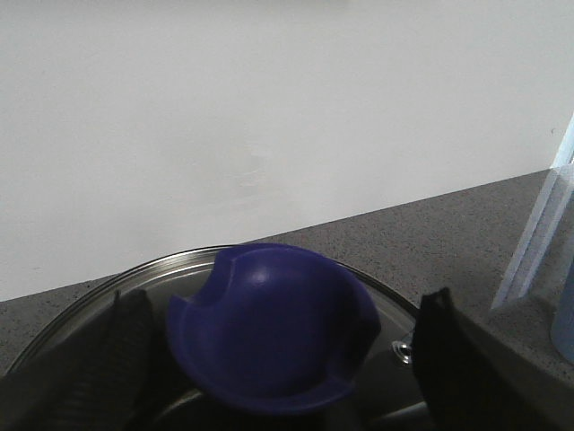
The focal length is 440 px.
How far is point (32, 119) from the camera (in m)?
0.314
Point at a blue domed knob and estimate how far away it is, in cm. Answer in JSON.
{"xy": [278, 331], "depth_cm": 13.4}
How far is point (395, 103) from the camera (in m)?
0.458
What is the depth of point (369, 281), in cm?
20.2
